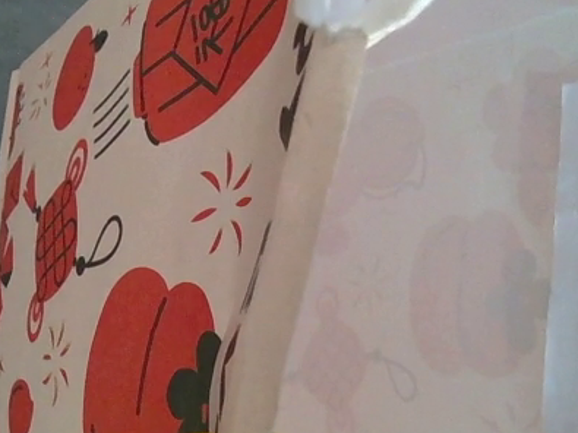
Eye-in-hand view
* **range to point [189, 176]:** 12 centimeters
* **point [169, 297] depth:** 11 centimeters
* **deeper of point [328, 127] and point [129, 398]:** point [129, 398]
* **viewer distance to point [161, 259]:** 12 centimeters
